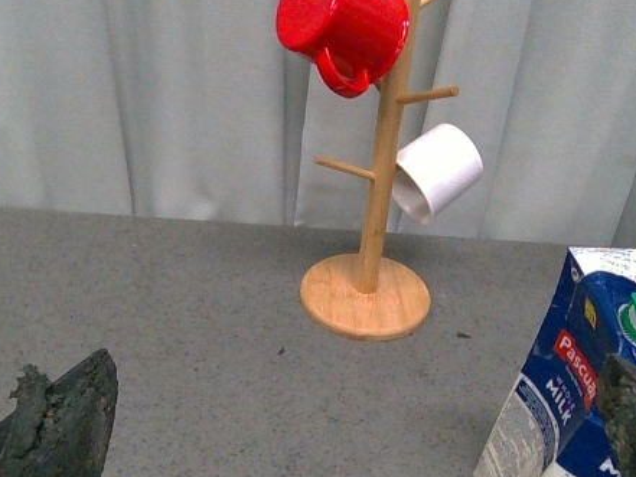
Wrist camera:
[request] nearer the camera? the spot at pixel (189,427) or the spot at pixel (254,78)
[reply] spot at pixel (189,427)
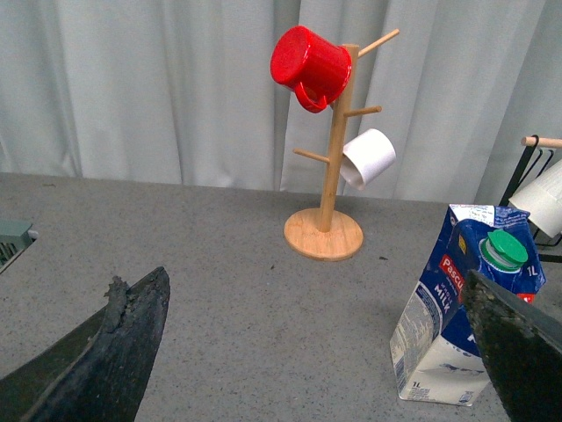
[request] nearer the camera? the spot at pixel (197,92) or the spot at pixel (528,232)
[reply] spot at pixel (528,232)
